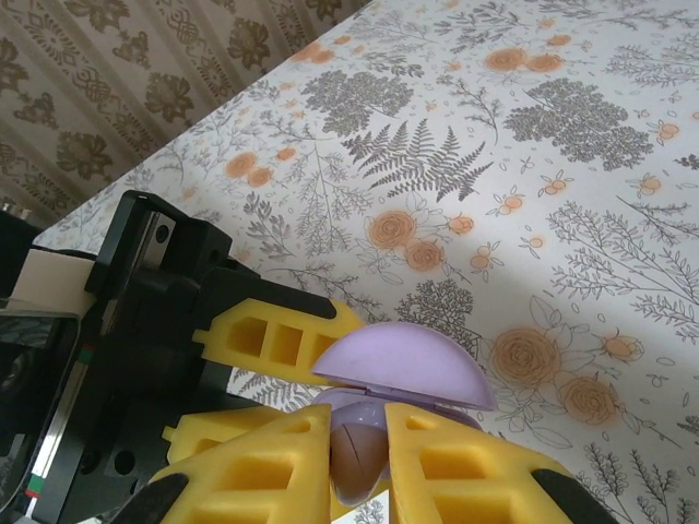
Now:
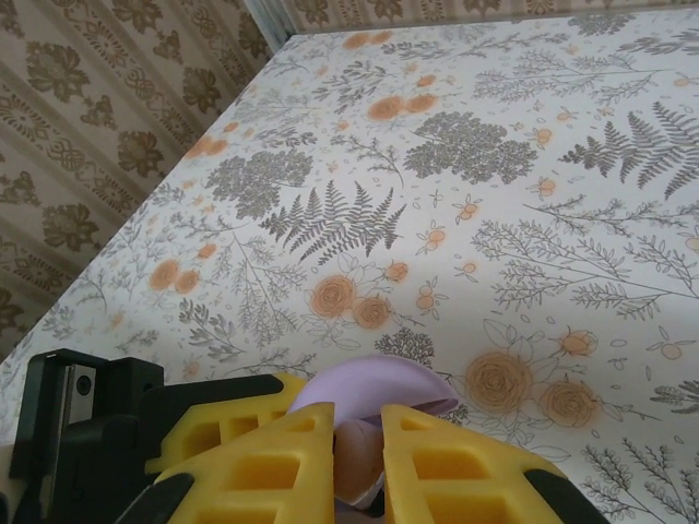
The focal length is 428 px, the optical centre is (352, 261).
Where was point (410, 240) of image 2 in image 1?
[484, 199]
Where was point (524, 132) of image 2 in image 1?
[648, 122]
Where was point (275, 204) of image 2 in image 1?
[363, 127]
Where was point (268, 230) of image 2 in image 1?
[348, 150]
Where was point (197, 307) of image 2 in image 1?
[262, 202]
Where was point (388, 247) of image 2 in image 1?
[460, 199]
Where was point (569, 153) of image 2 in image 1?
[690, 157]
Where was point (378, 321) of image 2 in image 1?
[427, 265]
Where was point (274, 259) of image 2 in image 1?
[346, 179]
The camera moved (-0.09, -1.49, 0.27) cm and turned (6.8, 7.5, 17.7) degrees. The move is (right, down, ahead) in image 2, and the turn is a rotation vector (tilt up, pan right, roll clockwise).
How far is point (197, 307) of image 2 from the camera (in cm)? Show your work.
In image 1: (262, 202)
Lens distortion: small
With the camera's turn undone = (262, 202) rotated by (-6.8, -7.5, -17.7) degrees = (197, 291)
Shift in y = 291 - 307 = -16 px
Pixels from centre = 291 - 261 = 30 px
Depth = (focal length * move down - pixels from centre * move ahead) / shift = (428 * (-1.49) - 30 * 0.27) / (-16) = (-637.72 - 8.1) / (-16) = -645.82 / (-16) = 40.4 cm
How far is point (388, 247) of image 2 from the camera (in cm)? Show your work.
In image 1: (460, 199)
Lens distortion: small
With the camera's turn undone = (460, 199) rotated by (-6.8, -7.5, -17.7) degrees = (386, 230)
Shift in y = 230 - 247 = -17 px
Pixels from centre = 230 - 261 = -31 px
Depth = (focal length * move down - pixels from centre * move ahead) / shift = (428 * (-1.49) - (-31) * 0.27) / (-17) = (-637.72 - (-8.37)) / (-17) = -629.35 / (-17) = 37.0 cm
